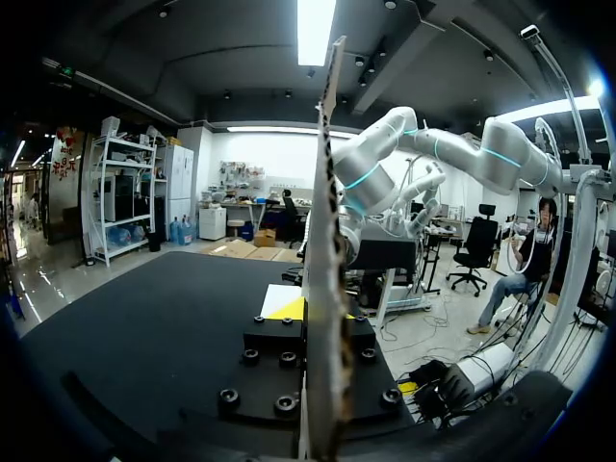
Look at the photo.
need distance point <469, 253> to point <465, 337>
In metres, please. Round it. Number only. 1.63
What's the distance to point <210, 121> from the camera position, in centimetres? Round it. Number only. 418
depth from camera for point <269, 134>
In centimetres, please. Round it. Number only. 473
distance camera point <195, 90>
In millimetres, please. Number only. 3538
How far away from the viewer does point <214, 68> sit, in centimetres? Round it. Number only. 276
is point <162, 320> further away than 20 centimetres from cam yes
